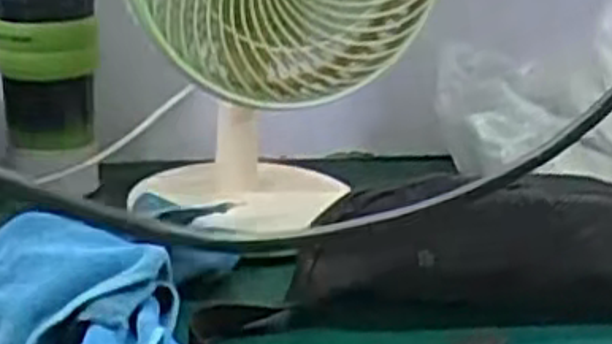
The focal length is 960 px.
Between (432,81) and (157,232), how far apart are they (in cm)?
36.0

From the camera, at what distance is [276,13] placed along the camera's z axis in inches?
26.90

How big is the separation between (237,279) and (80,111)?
0.288 meters

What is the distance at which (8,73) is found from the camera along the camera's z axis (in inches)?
32.49

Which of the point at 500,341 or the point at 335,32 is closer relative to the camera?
the point at 500,341

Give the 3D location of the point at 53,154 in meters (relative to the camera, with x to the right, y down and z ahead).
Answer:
(-0.223, -0.015, 0.834)

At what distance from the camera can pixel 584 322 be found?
2.070 ft

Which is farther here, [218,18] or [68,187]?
[68,187]

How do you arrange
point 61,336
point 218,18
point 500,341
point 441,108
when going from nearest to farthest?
point 61,336
point 500,341
point 218,18
point 441,108

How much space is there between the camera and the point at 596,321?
63.3 cm

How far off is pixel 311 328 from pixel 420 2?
0.803 ft

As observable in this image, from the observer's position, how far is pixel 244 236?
2.334 feet

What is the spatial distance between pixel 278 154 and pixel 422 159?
15.7 cm

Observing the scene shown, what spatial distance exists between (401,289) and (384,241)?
0.033 meters

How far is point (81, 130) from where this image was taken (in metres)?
0.911

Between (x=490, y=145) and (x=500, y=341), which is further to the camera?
(x=490, y=145)

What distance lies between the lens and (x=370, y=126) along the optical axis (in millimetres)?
929

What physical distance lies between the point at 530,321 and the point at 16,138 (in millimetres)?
463

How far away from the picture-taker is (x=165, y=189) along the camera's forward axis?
775mm

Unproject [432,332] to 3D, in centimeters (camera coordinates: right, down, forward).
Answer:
(8.1, 10.3, 61.7)

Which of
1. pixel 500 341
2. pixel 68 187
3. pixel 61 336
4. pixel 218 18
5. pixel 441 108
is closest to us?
pixel 61 336

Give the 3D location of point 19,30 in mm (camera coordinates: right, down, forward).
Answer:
(-244, -121, 807)

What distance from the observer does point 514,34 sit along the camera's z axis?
957 millimetres
